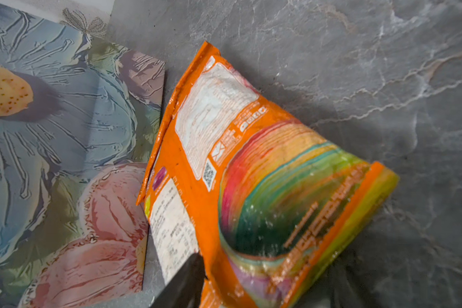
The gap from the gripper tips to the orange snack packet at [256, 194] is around 2.7 cm.
